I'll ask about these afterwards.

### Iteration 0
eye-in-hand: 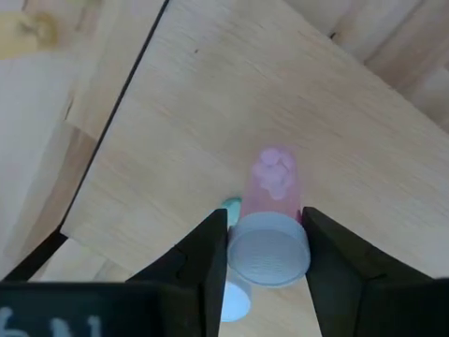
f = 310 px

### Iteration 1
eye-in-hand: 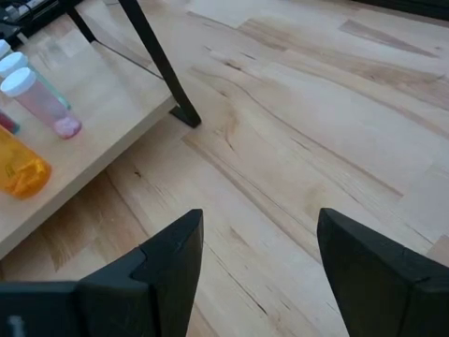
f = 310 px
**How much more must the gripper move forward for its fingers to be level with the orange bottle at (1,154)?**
118 mm

